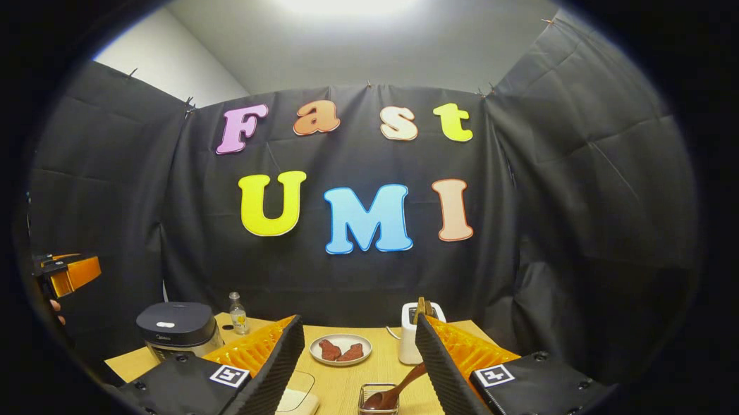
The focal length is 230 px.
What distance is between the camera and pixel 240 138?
0.96m

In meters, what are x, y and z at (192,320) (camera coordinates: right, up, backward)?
(-0.432, -0.304, -0.355)

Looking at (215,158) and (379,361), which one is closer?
(379,361)

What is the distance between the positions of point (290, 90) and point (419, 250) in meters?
1.14

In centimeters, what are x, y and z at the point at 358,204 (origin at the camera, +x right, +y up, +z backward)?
(-4.5, 1.4, -95.0)

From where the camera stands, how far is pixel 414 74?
7.403 feet

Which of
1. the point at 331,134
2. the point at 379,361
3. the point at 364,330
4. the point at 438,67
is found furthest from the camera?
the point at 438,67

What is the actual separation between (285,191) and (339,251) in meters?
0.38

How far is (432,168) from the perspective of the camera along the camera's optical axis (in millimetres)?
987

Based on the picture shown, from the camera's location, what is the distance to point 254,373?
2.34 inches

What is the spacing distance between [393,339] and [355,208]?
609 millimetres

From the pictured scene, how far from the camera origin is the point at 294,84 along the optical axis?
2492 millimetres

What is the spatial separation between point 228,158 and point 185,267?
0.70 metres

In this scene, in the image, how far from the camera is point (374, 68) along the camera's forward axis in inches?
87.75

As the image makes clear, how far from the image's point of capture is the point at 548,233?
27.82 inches

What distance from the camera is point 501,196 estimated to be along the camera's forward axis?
927 mm

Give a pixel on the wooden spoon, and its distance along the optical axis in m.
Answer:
(394, 394), 0.263 m
